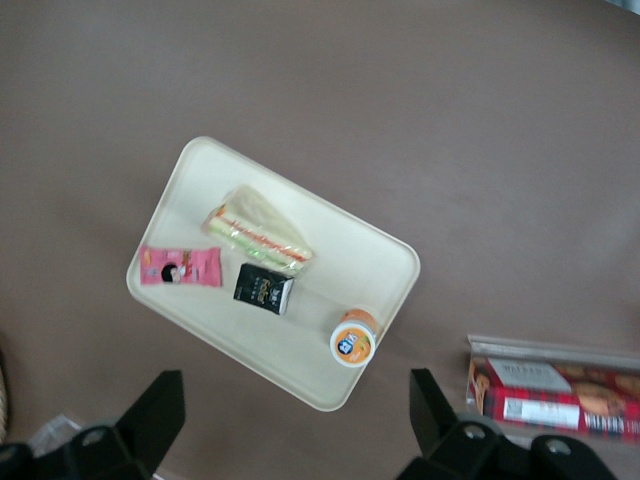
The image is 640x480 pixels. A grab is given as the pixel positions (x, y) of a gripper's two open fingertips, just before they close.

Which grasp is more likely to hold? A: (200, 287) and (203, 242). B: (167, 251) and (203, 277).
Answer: A

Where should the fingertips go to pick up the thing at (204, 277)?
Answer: [[185, 241], [186, 287]]

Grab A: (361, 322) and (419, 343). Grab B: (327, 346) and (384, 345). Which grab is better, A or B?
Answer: B

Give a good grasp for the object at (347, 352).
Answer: [[327, 327], [383, 347]]

